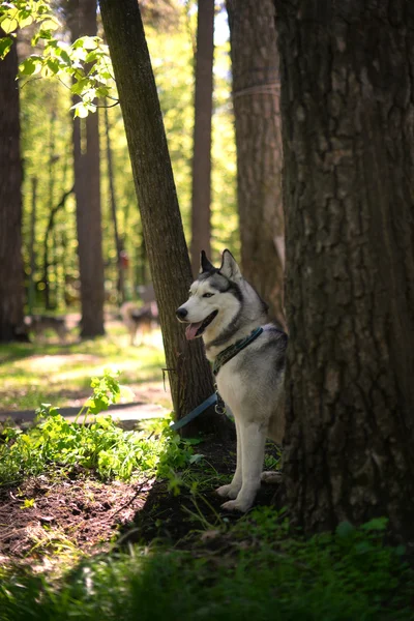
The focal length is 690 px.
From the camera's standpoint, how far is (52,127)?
33344 mm

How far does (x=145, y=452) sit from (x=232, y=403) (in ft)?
4.70

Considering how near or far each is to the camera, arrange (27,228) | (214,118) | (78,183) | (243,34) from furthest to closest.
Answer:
(27,228), (214,118), (78,183), (243,34)

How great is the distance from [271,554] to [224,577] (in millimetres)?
340

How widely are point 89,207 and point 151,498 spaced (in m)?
15.2

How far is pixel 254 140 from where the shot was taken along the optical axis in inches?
397

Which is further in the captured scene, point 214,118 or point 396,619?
point 214,118

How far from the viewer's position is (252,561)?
138 inches

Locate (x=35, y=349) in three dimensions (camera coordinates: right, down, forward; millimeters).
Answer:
(-4304, 975, 17422)

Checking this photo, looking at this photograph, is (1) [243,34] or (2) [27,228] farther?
(2) [27,228]

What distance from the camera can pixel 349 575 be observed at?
10.7 ft

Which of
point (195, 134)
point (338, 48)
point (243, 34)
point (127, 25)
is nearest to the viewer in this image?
point (338, 48)

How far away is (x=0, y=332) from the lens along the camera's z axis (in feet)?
59.5

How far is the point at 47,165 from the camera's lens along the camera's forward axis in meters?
34.9

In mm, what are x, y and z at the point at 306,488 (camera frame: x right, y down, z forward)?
(562, 999, 3900)

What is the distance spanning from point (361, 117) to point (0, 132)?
14.6 meters

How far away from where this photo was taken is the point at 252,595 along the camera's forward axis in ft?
10.0

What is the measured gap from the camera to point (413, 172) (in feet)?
12.3

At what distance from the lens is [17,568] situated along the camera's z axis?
3758 millimetres

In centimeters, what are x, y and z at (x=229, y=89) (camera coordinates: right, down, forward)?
(81, -805, 2525)

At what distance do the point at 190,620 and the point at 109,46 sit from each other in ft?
16.3

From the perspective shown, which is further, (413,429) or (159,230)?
(159,230)

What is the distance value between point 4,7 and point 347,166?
419 centimetres
